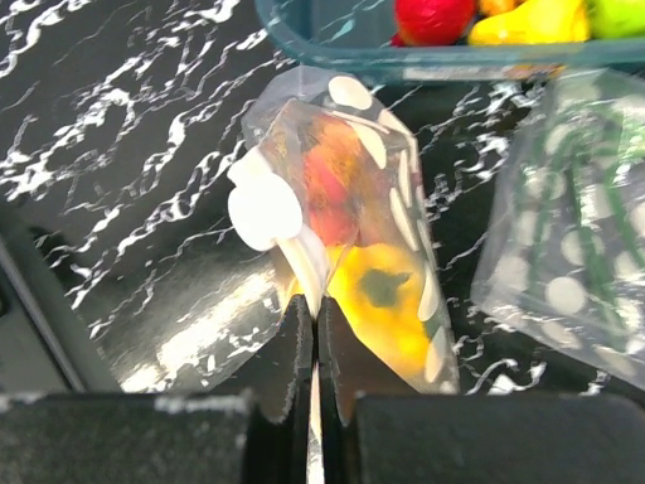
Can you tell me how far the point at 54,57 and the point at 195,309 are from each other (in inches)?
12.75

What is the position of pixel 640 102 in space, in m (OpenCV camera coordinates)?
(0.259, -0.113, 0.398)

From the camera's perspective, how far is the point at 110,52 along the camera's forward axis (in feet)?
1.680

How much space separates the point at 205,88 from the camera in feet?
1.583

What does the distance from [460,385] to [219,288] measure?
0.217m

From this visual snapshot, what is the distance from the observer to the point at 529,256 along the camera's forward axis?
39.3 cm

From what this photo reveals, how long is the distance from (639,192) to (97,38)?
0.537 m

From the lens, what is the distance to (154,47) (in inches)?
19.84

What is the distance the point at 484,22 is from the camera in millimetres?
414

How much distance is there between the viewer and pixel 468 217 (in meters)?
0.413

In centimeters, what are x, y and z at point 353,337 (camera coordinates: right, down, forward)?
(0.7, 2.1, 10.8)

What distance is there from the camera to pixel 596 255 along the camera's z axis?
0.385m

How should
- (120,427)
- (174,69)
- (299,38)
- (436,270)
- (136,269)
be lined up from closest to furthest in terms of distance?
(120,427) < (299,38) < (436,270) < (136,269) < (174,69)

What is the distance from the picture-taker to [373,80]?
449 millimetres

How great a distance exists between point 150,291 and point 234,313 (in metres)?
0.084

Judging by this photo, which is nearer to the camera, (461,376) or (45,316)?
(461,376)

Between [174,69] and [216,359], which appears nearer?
[216,359]

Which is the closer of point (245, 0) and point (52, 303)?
point (52, 303)

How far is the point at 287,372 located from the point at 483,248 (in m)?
0.347

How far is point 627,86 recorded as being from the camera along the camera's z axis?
400mm

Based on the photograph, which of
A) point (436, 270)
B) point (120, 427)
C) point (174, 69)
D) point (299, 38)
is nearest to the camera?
point (120, 427)

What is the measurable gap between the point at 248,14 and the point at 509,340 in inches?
15.45

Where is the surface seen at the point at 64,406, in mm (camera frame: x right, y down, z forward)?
(-18, 11, 33)
